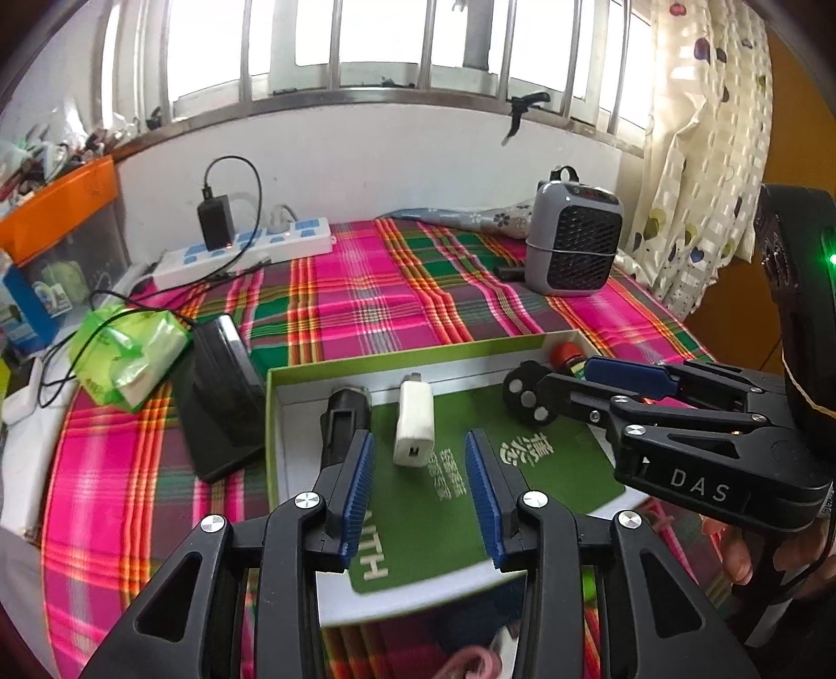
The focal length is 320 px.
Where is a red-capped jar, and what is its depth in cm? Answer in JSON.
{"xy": [567, 355], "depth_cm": 23.4}
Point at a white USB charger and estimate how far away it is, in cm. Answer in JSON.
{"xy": [414, 423], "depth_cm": 16.9}
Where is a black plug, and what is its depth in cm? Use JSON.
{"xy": [216, 223], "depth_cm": 32.5}
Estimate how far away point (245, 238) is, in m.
0.376
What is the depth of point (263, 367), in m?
0.240
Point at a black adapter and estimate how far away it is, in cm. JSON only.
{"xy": [342, 418], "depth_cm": 17.9}
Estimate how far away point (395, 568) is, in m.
0.140
